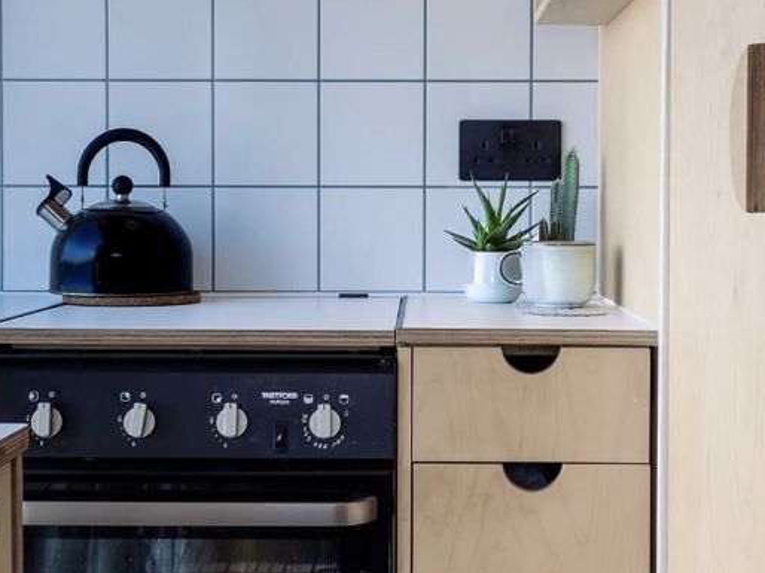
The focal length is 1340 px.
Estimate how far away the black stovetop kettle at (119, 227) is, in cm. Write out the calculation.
Endpoints: (115, 128), (114, 304)
Actual size ≈ 26.2 cm
Size in pixels = √((115 - 114)² + (304 - 128)²) = 176 px
Distance = focal length × actual size / size in pixels = 1340 × 26.2 / 176 = 199.5 cm
